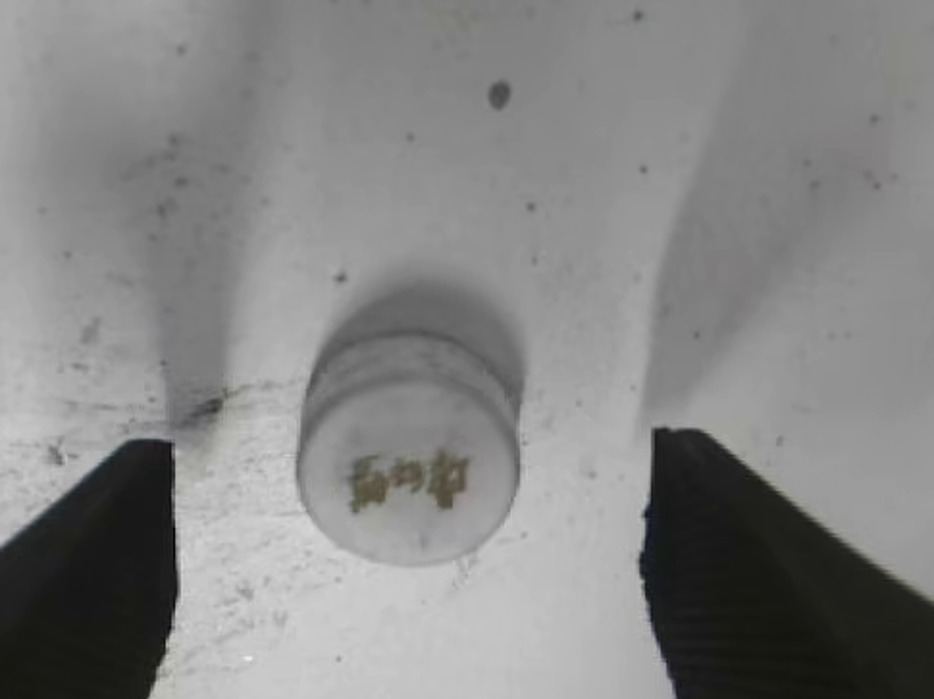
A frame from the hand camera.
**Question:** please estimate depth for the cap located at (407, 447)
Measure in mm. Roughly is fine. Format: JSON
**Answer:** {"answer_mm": 120}

